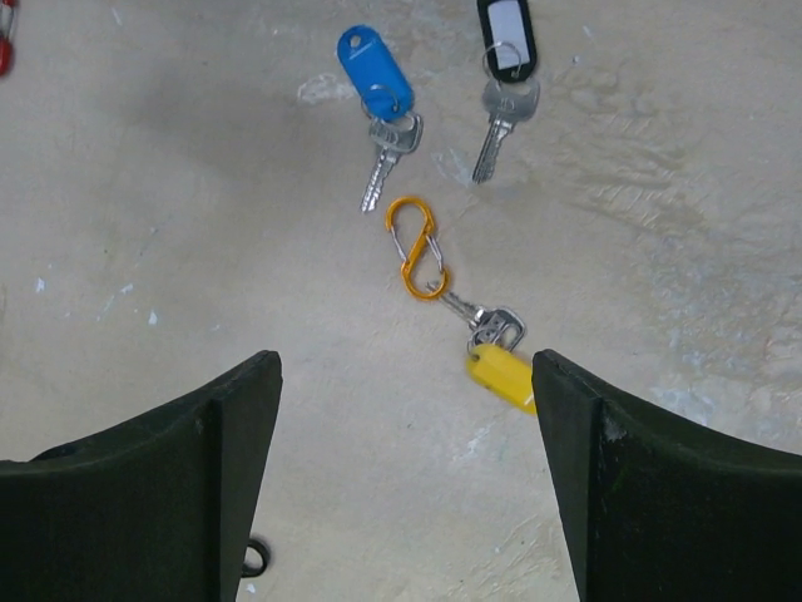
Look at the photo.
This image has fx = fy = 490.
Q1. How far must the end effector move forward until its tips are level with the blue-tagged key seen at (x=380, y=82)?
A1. 5.8 in.

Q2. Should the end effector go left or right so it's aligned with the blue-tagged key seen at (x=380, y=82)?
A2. Left.

